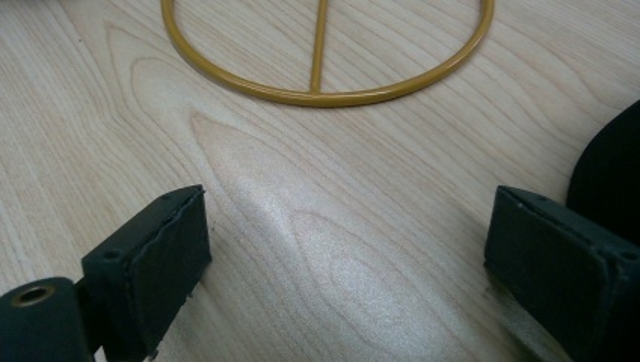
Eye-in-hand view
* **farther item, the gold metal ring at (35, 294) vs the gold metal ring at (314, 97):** The gold metal ring at (314, 97)
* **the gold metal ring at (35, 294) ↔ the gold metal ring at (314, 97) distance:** 98mm
